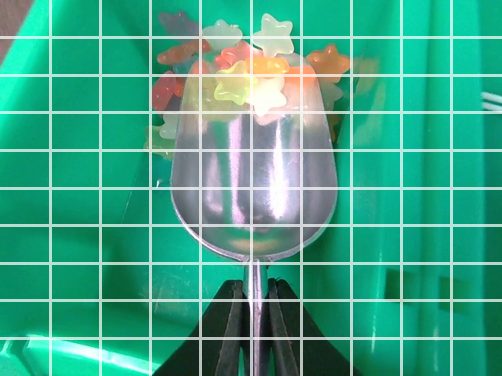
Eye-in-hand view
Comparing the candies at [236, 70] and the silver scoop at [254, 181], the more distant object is the candies.
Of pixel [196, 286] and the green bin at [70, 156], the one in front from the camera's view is the green bin at [70, 156].
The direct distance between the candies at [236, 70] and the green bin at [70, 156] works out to 74 mm.
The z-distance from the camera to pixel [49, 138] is 100 mm.
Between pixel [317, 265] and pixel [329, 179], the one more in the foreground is pixel [329, 179].
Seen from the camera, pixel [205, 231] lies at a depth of 99 mm.
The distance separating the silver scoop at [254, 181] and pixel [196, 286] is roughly 61 mm.
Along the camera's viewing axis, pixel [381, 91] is 83 mm out.
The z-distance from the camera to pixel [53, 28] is 98 mm.
